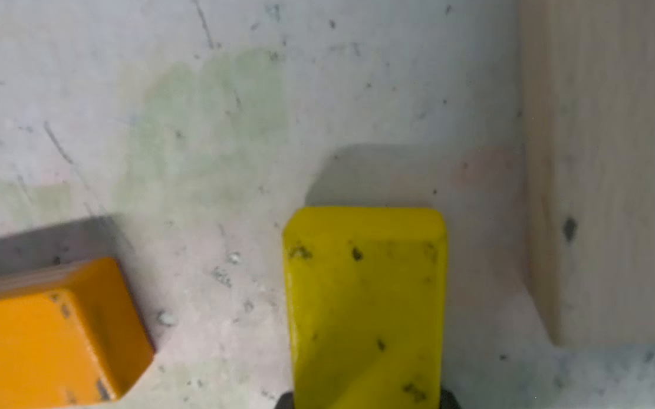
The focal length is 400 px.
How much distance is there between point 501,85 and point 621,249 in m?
0.033

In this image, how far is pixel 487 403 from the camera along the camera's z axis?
9.5 cm

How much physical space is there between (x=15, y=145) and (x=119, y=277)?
0.035 m

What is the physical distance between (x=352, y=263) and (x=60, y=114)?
0.070 meters

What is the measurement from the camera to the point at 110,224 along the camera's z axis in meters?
0.096

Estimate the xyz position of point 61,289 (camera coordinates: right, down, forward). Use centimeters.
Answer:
(-5.4, 1.6, 8.7)

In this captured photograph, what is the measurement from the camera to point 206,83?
3.19 inches

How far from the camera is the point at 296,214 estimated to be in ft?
0.262

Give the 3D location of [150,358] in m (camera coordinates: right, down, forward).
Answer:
(-0.043, 0.035, 0.104)

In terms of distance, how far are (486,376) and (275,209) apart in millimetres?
60

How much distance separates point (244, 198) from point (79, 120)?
1.51 inches

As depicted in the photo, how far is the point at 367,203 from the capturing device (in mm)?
83

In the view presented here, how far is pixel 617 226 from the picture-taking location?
62 millimetres

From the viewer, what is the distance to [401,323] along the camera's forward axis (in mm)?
72

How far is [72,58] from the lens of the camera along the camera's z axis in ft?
0.276

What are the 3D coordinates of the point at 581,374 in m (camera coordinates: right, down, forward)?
(0.058, 0.036, 0.087)

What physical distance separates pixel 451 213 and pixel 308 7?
0.154 ft

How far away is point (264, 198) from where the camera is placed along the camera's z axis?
8.7 cm
